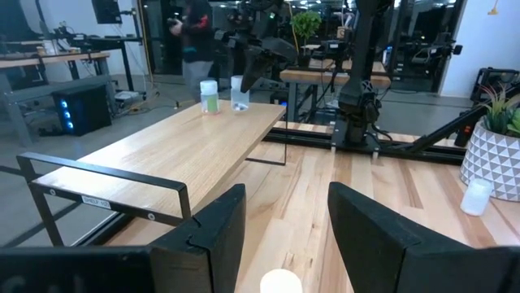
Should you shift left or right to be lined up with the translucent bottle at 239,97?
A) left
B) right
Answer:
A) left
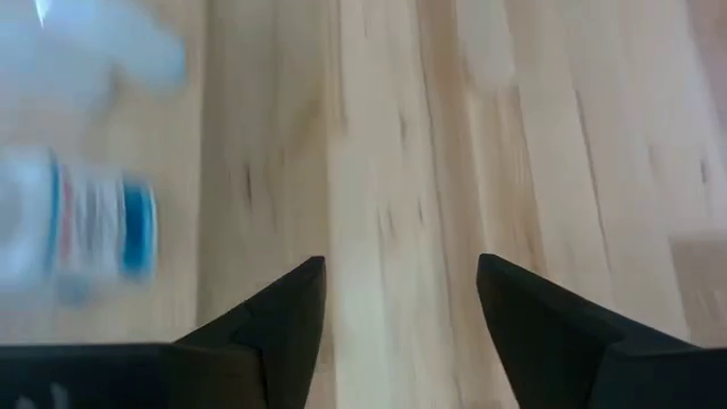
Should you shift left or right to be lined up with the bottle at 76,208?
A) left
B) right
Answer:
A) left
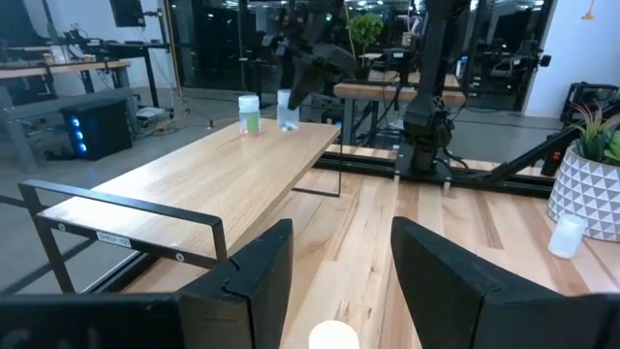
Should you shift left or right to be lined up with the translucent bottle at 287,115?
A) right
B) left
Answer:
B) left
